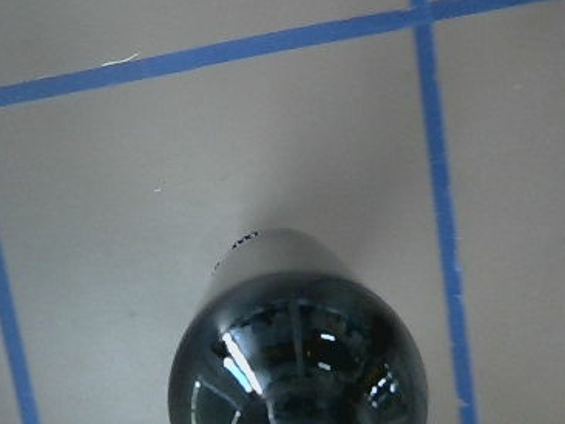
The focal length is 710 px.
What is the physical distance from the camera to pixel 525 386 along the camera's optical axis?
0.394 meters

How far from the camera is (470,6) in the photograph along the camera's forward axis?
1.227ft

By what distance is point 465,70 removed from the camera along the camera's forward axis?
1.237ft

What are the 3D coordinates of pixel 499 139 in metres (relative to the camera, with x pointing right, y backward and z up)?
(0.114, -0.381, 0.038)

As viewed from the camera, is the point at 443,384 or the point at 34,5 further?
the point at 443,384

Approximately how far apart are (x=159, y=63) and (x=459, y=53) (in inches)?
6.07

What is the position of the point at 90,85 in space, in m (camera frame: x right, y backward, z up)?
(-0.100, -0.372, 0.065)

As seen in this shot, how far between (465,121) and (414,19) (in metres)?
0.058

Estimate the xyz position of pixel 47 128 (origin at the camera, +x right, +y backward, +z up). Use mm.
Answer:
(-123, -374, 44)

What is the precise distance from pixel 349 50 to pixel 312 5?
0.096ft

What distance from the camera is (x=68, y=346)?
1.263 feet

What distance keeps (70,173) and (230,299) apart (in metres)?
0.205

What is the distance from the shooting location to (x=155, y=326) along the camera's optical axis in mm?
385

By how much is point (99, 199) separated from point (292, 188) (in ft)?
0.337

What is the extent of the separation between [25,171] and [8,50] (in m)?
0.063

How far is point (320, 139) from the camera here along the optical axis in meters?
0.378

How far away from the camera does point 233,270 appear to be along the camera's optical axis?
0.860 feet

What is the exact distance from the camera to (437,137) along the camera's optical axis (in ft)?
1.246

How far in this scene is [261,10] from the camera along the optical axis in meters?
0.371
